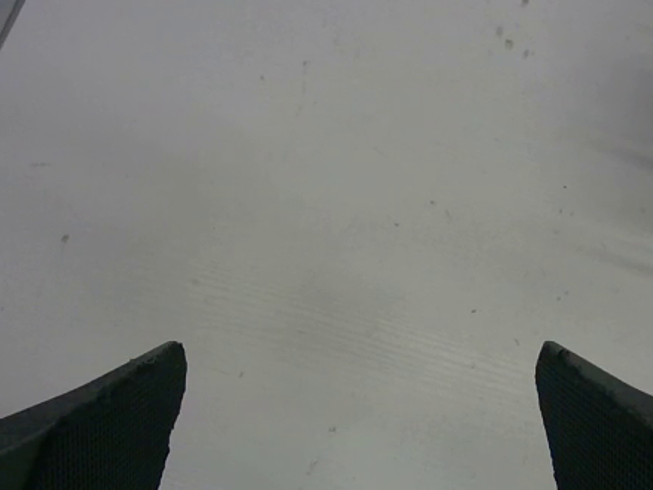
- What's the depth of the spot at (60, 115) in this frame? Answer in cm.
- about 37.6 cm
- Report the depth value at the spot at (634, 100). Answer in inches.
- about 15.6 in
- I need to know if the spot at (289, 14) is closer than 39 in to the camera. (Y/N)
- Y
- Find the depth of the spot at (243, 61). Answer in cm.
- about 39.0 cm
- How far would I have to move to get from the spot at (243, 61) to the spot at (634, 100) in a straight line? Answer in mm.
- about 271 mm
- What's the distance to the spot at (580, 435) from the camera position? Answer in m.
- about 0.104 m
